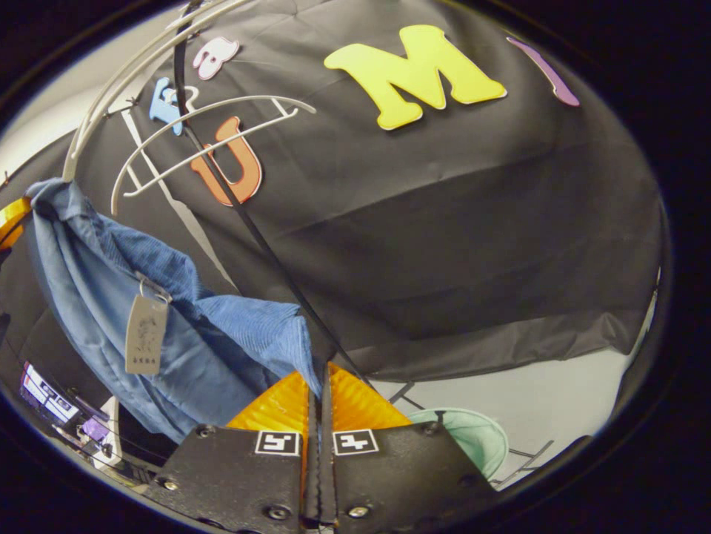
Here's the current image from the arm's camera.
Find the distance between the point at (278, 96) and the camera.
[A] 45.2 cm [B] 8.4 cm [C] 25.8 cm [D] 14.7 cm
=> [A]
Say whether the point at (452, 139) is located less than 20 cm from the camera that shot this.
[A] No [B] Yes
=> [A]
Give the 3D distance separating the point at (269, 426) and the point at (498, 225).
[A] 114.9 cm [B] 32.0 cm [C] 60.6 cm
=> [C]
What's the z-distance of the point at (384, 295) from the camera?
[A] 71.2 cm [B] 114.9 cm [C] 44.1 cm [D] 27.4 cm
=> [A]
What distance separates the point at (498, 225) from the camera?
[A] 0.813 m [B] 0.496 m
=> [B]
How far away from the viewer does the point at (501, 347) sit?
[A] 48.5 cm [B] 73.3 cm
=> [B]
